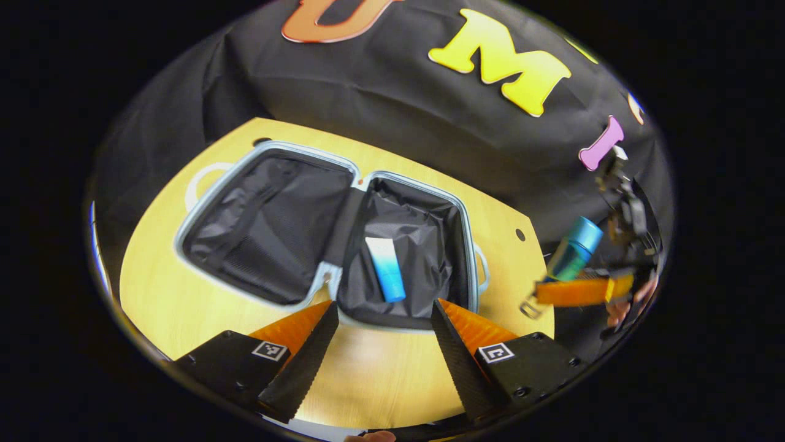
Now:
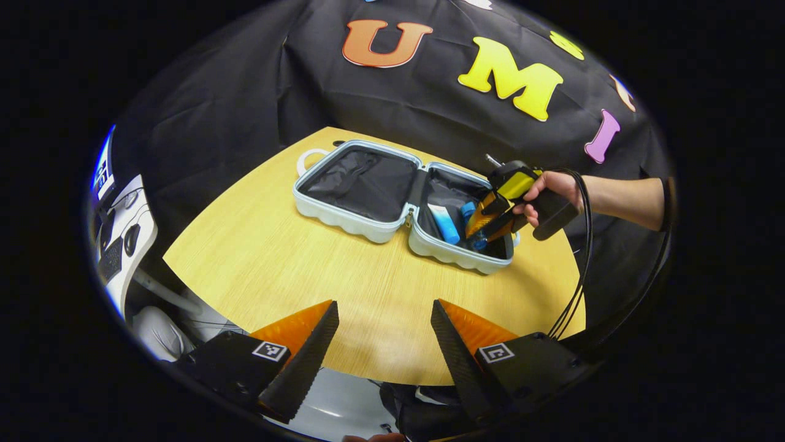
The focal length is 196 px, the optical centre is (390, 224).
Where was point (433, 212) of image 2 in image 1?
[372, 253]
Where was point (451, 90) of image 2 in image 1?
[416, 67]
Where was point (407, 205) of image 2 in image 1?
[324, 263]
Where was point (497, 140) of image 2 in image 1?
[471, 135]
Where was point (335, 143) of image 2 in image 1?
[254, 144]
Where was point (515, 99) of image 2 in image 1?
[505, 86]
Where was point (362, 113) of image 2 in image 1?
[296, 99]
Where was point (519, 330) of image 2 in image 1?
hidden
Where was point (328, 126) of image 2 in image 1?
[256, 117]
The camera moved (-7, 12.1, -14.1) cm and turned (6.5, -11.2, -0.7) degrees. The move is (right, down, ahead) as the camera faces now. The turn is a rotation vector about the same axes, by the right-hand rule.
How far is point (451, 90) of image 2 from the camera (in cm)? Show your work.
In image 1: (416, 67)
Lens distortion: too large to triangulate
Depth by eye ≈ 49.5 cm
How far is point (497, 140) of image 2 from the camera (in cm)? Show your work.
In image 1: (471, 135)
Lens distortion: too large to triangulate
Depth by eye ≈ 58.2 cm
